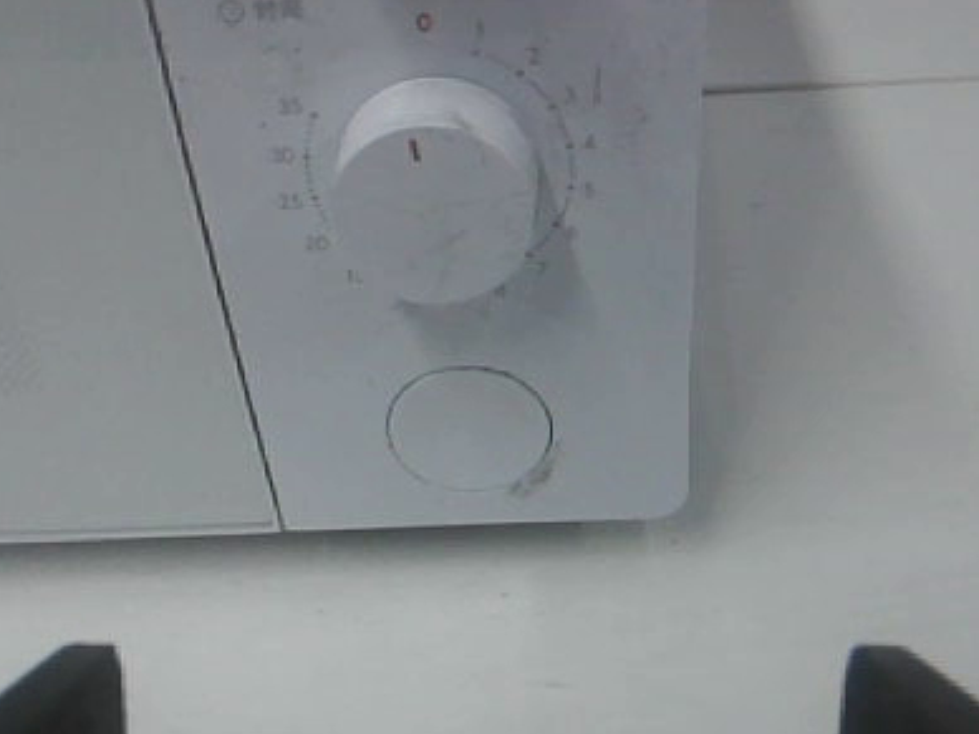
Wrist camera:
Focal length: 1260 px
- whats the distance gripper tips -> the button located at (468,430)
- 150 mm
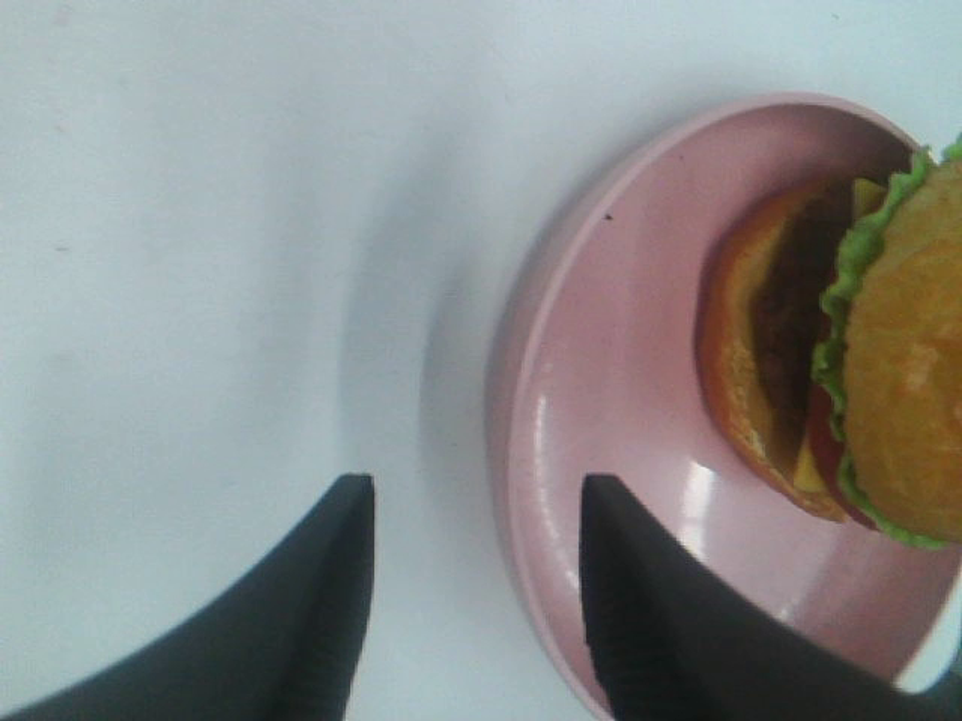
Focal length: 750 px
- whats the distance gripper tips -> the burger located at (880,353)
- 115 mm
